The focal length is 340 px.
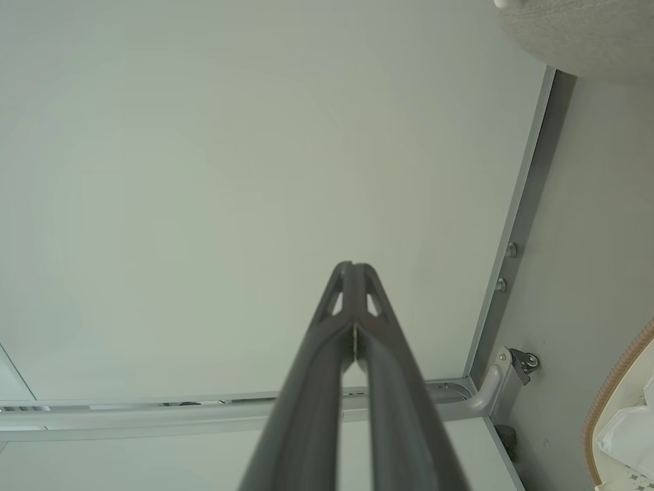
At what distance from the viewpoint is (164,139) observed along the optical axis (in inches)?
24.05

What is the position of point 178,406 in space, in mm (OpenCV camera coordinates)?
(-405, 437, 919)

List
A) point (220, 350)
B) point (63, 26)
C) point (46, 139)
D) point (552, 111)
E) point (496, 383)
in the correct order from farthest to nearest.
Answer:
point (220, 350) > point (496, 383) > point (552, 111) > point (46, 139) > point (63, 26)

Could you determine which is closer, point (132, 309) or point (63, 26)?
point (63, 26)

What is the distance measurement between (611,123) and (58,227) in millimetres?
1036

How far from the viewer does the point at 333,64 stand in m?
0.564

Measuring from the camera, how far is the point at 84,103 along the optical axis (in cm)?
57.6

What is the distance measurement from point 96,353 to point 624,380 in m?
1.032

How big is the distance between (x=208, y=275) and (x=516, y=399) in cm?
80.6

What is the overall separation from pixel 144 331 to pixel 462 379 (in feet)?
2.793

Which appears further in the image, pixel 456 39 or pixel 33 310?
pixel 33 310

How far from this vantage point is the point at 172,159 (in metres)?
0.627

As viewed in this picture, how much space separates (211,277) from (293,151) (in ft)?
1.099

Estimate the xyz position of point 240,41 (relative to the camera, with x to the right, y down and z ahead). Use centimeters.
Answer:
(-14.1, -33.5, 54.5)

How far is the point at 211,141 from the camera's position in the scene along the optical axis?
61.7 cm

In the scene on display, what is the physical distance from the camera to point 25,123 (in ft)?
1.907

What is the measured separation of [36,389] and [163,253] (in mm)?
578

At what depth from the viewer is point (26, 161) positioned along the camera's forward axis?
61.1 centimetres

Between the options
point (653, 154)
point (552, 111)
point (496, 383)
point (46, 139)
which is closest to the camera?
point (653, 154)

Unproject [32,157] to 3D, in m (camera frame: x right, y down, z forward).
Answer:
(-0.535, -0.159, 0.608)

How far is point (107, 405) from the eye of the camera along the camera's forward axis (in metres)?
0.919

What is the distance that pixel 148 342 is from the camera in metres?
0.823
